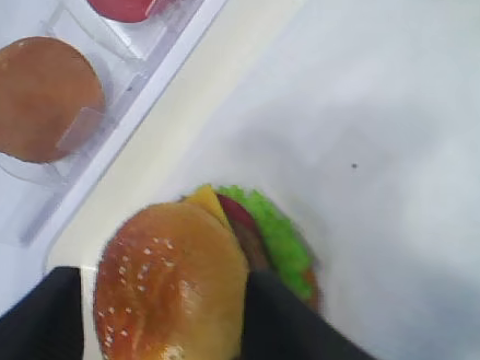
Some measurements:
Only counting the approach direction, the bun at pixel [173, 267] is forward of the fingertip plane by 0.100m.
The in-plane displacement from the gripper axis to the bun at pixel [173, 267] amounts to 0.002m right and 0.051m down.
